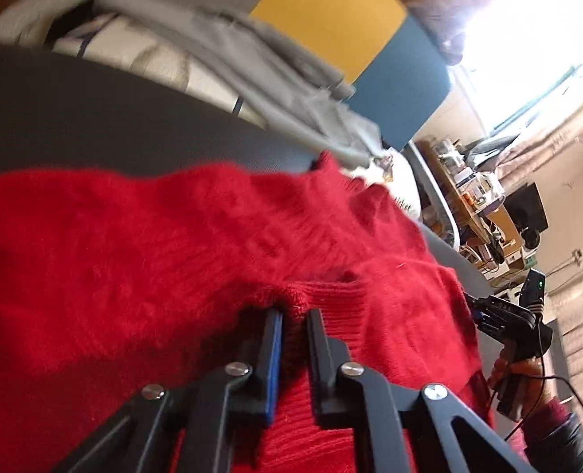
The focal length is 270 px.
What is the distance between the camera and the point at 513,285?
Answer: 224 cm
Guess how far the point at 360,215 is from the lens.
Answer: 27 cm
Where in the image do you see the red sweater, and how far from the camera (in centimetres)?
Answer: 121,253, 11 cm
